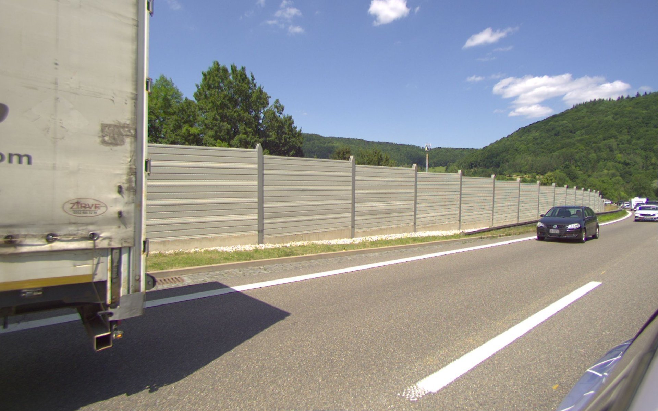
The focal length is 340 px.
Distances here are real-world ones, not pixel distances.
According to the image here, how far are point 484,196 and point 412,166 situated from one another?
712cm

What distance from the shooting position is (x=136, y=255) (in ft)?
27.5

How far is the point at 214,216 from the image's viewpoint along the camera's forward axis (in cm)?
987

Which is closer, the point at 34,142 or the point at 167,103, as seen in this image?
the point at 34,142

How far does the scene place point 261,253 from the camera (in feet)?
29.6

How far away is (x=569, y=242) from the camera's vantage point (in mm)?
13114

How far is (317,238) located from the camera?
12.0 metres

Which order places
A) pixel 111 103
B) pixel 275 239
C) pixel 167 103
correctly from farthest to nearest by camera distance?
pixel 275 239 > pixel 167 103 > pixel 111 103

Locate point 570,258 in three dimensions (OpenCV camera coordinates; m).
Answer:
(6.67, 1.49, 9.21)

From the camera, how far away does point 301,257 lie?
8.81 m

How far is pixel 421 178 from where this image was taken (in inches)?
623

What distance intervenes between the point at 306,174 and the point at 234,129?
27.8 metres

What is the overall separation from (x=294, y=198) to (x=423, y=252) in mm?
4422

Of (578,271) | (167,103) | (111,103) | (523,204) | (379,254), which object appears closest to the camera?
(111,103)

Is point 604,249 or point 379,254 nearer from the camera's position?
point 379,254

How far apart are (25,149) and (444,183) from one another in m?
16.9

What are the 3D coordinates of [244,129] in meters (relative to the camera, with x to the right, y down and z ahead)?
(-7.99, -6.91, 33.92)

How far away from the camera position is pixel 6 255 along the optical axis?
6.87 feet

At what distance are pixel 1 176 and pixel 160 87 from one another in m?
1.16

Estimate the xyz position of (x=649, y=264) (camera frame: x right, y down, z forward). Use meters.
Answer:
(7.89, 1.48, 8.25)

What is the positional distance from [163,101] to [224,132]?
1277 inches

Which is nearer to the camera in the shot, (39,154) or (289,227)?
(39,154)

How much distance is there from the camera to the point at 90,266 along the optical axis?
276 inches
